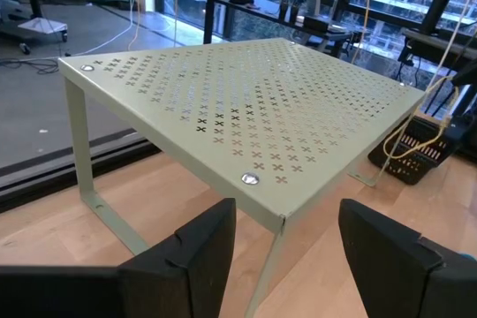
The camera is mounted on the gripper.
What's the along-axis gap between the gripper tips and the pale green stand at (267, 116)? 12.0 cm
